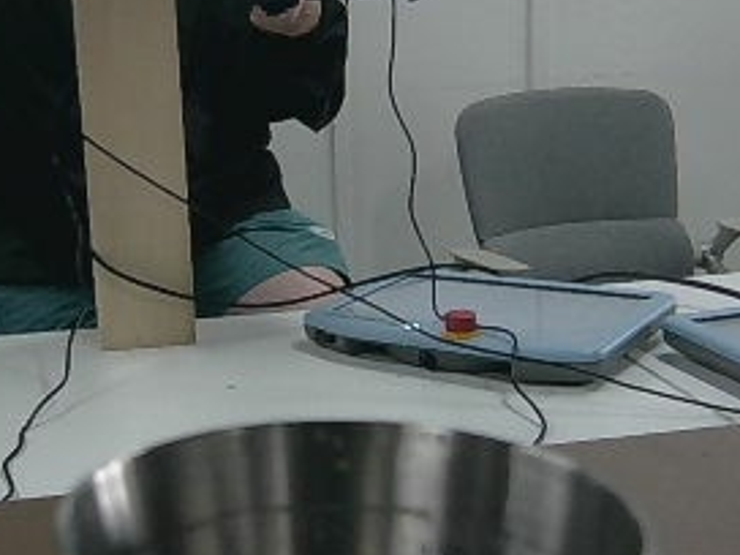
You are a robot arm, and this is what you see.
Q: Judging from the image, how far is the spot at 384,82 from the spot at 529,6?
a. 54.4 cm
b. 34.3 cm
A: b
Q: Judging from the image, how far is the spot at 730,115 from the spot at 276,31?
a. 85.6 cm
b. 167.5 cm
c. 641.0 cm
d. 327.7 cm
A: b
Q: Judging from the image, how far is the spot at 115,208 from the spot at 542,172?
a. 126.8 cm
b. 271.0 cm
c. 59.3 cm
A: a
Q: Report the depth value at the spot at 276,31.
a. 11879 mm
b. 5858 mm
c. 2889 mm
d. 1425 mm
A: d
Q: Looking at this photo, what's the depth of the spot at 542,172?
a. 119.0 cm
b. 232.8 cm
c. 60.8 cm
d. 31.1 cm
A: b
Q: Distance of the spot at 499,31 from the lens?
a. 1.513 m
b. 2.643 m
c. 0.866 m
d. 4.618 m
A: b
